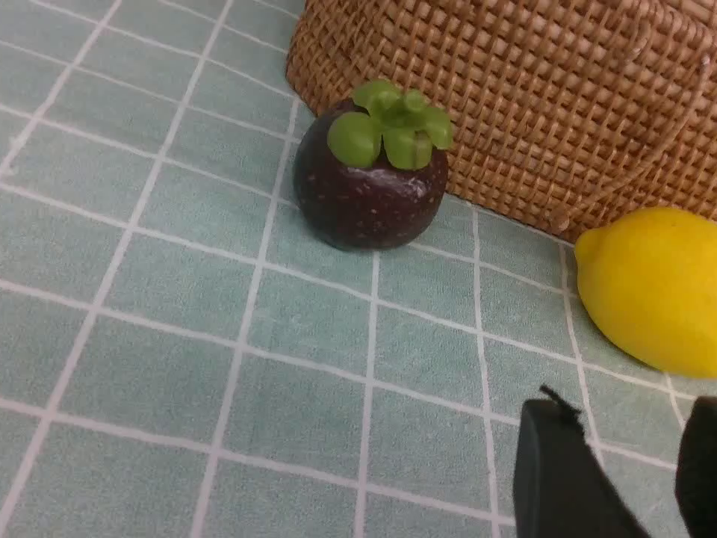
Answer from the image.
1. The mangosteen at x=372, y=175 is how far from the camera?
From the lens, the mangosteen at x=372, y=175 is about 25.1 cm away.
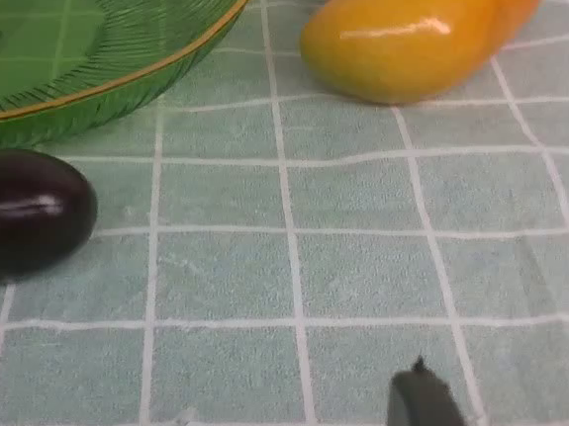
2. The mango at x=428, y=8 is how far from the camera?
From the lens, the mango at x=428, y=8 is about 35.5 cm away.
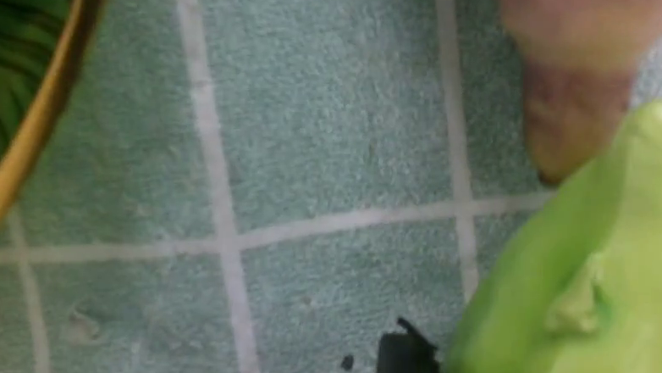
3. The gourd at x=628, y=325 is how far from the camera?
From the lens, the gourd at x=628, y=325 is about 8.3 cm away.
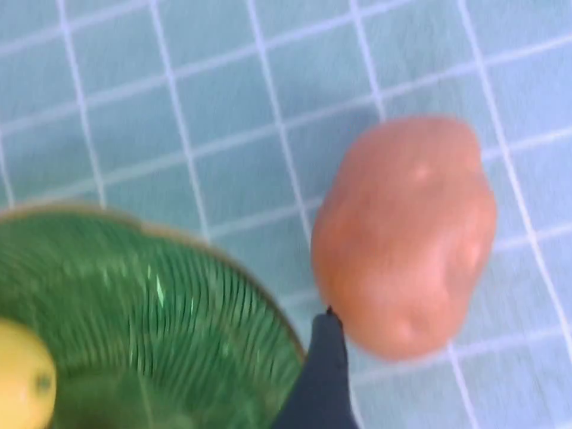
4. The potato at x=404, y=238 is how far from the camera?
From the lens, the potato at x=404, y=238 is about 19.4 cm away.
